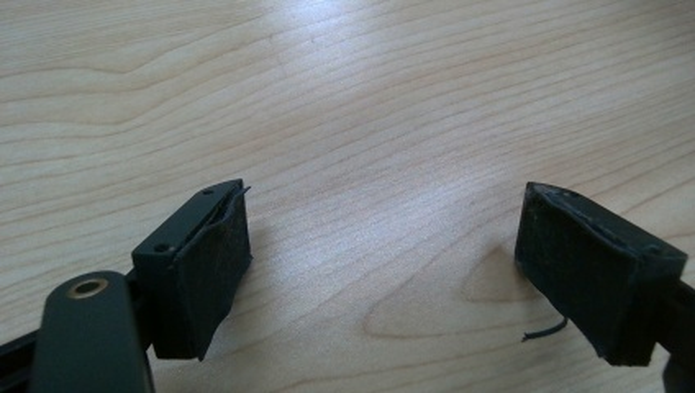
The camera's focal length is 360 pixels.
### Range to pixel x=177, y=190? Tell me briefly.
About 11.3 cm.

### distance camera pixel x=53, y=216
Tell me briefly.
10.8 cm from the camera.

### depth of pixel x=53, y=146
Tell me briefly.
Roughly 12.0 cm from the viewpoint.

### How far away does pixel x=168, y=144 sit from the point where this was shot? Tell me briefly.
Roughly 12.0 cm.

